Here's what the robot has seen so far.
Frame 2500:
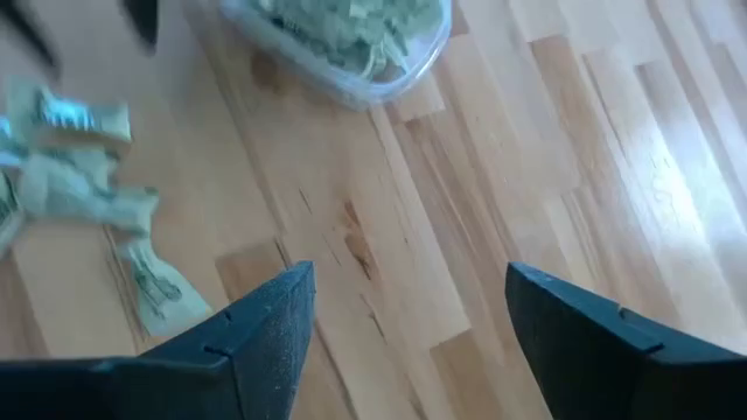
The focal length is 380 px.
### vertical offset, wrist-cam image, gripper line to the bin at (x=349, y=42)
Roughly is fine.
71 mm up

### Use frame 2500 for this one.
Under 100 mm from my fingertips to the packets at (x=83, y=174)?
no

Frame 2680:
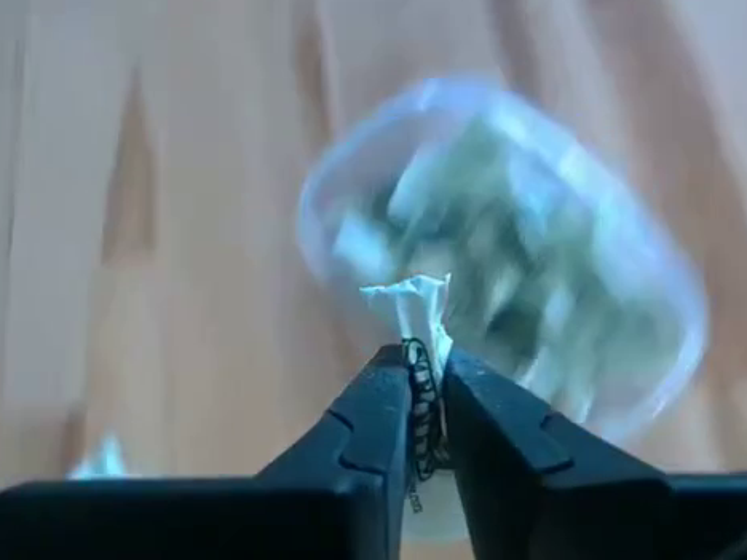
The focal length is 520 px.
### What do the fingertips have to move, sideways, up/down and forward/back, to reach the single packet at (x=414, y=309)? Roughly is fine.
4 mm left / 15 mm up / 4 mm back

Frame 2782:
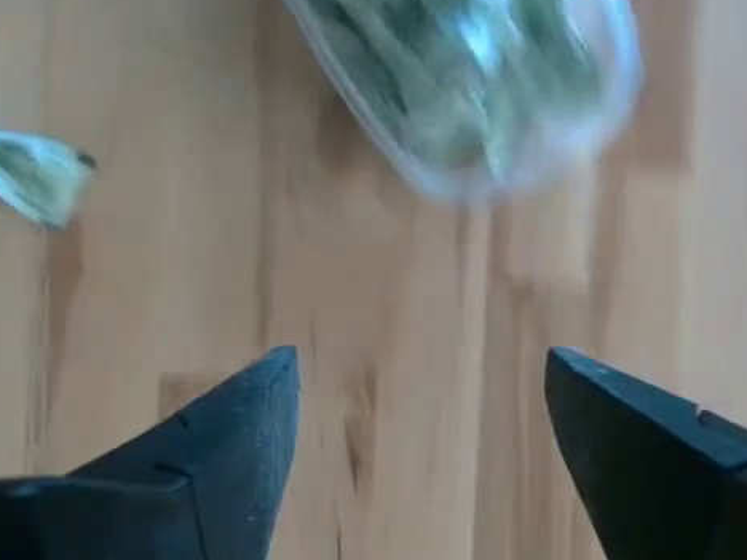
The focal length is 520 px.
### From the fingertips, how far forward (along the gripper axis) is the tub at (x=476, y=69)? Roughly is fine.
80 mm

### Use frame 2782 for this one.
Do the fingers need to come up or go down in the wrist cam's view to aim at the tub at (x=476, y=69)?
up

